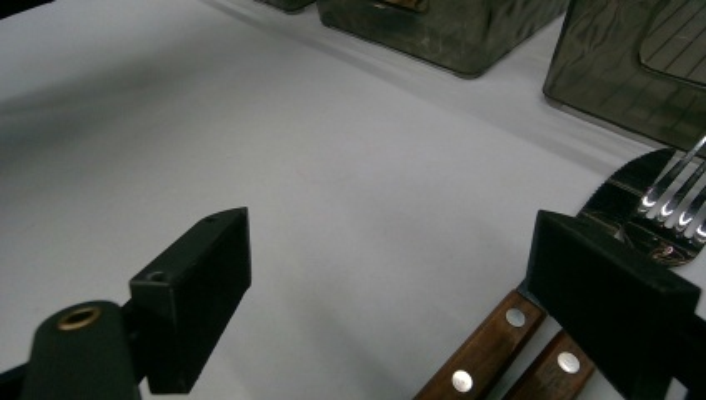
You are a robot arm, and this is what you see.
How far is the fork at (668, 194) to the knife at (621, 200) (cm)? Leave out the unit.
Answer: 1.8
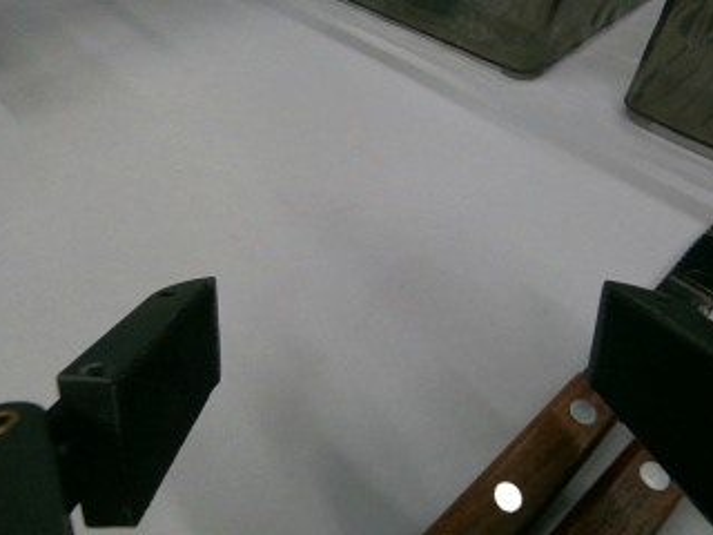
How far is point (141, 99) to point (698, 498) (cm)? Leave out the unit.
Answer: 24.3
